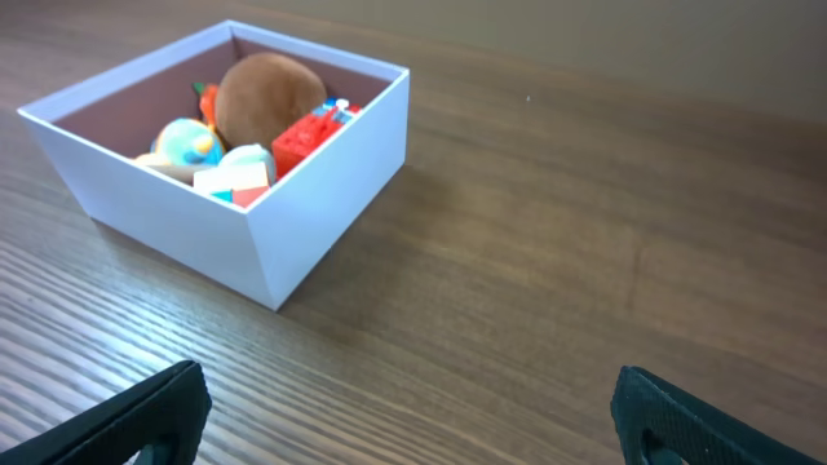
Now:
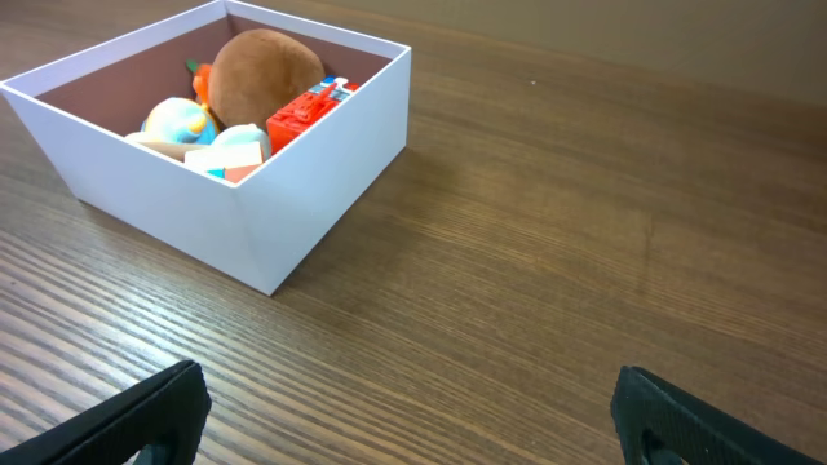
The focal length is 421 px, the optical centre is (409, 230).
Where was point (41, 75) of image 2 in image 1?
[56, 100]
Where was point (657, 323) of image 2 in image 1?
[645, 336]
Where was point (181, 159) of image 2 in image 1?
[190, 182]
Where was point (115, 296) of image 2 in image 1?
[128, 312]
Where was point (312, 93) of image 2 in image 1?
[315, 116]
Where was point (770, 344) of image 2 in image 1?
[753, 356]
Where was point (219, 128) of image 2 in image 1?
[225, 148]
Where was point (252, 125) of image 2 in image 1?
[257, 146]
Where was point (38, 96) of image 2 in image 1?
[52, 121]
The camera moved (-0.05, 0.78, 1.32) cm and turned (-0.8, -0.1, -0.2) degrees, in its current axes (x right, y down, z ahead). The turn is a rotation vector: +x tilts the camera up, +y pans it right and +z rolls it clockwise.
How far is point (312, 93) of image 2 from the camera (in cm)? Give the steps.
Match in image 1: (315, 116)
Lens distortion: small
Corrected for the turn = (315, 116) rotated by (0.8, 0.1, 0.2) degrees = (316, 109)
Disparity in y = 109 − 93 = 16 px
Pixels from centre = 109 − 230 = -121 px
Depth = (focal length × move down − pixels from centre × move ahead) ÷ disparity = (421 × 0.78 − (-121) × 1.32) ÷ 16 = (328.38 − (-159.72)) ÷ 16 = 488.1 ÷ 16 = 30.5 cm
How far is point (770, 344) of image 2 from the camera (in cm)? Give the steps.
Match in image 1: (753, 356)
Lens distortion: small
Corrected for the turn = (753, 356) rotated by (0.8, 0.1, 0.2) degrees = (752, 351)
Disparity in x = 752 − 770 = -18 px
Pixels from centre = 752 − 409 = 343 px
Depth = (focal length × move right − pixels from centre × move ahead) ÷ disparity = (421 × (-0.05) − 343 × 1.32) ÷ (-18) = (-21.05 − 452.76) ÷ (-18) = -473.81 ÷ (-18) = 26.3 cm
